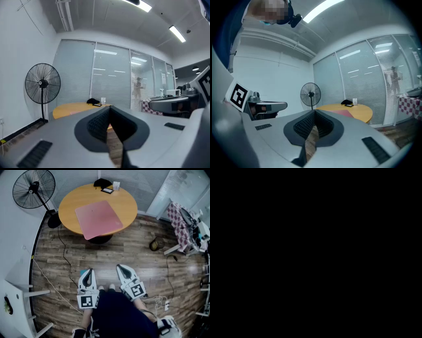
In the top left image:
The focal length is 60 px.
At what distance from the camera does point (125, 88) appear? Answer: 1.58 metres.
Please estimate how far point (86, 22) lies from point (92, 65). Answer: 1.58 metres.
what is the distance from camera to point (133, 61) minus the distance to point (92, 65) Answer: 0.22 metres.
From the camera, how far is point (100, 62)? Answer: 1.49 metres.
